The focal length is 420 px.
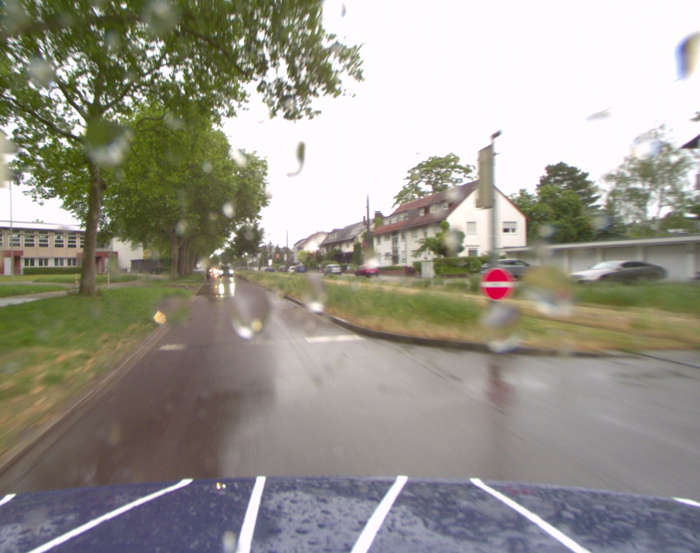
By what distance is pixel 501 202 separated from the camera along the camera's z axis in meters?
51.6

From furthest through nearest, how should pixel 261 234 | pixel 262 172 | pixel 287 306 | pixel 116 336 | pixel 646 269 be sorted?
pixel 261 234 → pixel 262 172 → pixel 646 269 → pixel 287 306 → pixel 116 336

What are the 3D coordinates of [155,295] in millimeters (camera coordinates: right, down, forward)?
(-9339, 897, 18396)

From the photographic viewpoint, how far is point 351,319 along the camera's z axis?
1044cm

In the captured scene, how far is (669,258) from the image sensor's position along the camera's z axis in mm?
27965

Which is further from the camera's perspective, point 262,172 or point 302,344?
point 262,172

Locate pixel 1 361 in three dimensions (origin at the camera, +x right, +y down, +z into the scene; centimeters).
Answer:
(-532, 131, 543)

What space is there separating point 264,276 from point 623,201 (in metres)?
36.9

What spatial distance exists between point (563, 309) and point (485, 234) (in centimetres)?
3764

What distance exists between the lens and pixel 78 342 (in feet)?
24.7

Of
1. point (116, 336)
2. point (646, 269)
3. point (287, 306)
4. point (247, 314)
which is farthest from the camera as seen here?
point (646, 269)

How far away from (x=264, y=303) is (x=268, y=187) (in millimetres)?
28973

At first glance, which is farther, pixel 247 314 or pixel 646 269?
pixel 646 269

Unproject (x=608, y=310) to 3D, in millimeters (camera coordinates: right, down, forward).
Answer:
(7436, 993, 14601)

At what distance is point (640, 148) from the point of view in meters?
46.7

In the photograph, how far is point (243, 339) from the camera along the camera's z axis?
907cm

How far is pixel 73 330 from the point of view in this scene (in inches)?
319

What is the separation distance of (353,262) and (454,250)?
3701 centimetres

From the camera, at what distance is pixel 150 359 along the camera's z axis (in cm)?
706

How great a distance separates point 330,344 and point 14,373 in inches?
215

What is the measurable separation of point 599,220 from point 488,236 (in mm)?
36213

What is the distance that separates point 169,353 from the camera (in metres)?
7.57

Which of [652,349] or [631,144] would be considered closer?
[652,349]
